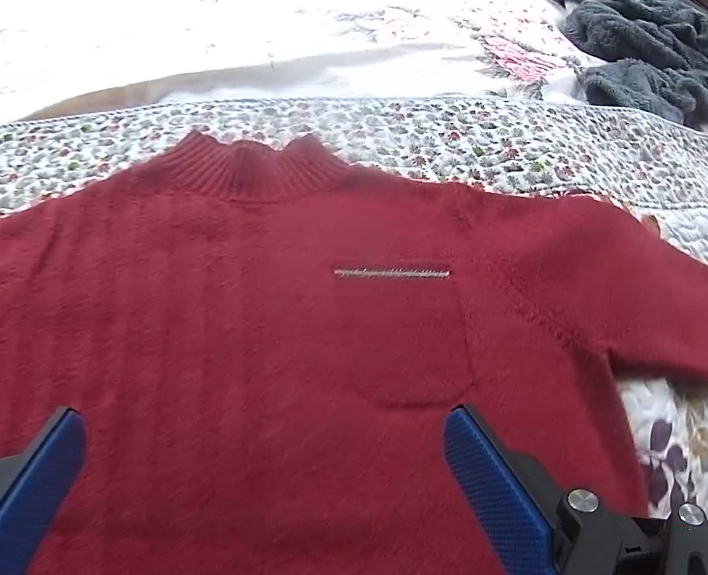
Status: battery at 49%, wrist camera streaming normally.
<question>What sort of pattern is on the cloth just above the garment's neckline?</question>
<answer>It has a dense print of small leaves or flowers on a pale background.</answer>
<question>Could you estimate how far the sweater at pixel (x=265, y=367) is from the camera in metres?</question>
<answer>The depth is 0.252 metres.</answer>
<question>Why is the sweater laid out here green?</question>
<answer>The sweater isn't green; it is red.</answer>
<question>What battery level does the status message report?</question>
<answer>49%</answer>
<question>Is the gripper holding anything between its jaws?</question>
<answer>No, it's holding nothing</answer>
